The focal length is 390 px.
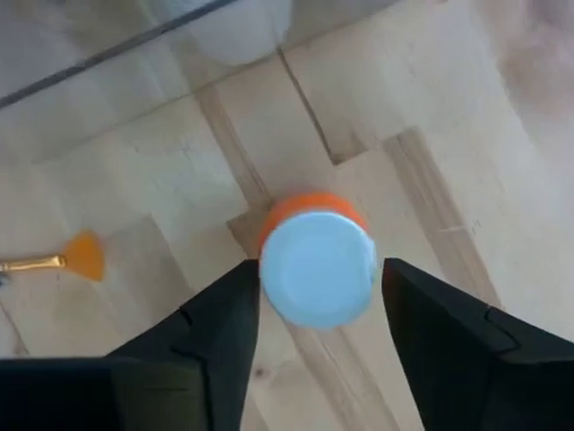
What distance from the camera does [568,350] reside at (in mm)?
61

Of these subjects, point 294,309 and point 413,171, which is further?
point 413,171

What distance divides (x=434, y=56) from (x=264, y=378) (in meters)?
0.175

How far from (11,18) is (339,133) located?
0.527 feet

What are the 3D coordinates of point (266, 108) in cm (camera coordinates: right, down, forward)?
(-1.0, -5.0, 18.0)

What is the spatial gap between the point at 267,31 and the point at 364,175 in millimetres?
80

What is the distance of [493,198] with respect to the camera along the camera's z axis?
181 mm

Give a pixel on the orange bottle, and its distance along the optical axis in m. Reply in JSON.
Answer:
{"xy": [317, 266], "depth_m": 0.092}

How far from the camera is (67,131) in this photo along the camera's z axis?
18.3 cm

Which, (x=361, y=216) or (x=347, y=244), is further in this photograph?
(x=361, y=216)

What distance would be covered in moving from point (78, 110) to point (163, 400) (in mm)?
177

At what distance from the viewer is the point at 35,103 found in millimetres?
182

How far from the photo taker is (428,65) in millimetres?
176

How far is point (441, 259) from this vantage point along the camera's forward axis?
185 millimetres

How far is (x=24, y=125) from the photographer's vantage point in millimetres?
183

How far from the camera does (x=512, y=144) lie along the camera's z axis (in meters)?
0.179

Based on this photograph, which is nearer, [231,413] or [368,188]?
[231,413]

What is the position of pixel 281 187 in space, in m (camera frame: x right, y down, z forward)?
(-0.002, -0.013, 0.183)
